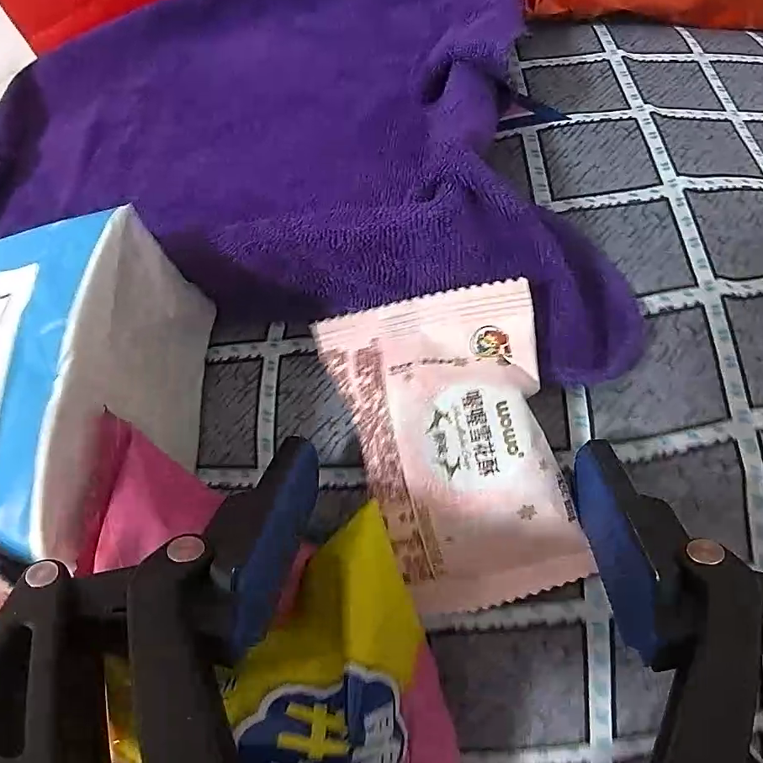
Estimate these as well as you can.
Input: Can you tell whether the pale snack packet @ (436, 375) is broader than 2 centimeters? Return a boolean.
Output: true
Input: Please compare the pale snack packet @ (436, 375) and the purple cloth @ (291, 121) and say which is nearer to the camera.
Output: pale snack packet
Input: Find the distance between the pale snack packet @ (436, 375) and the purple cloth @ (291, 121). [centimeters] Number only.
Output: 14.1
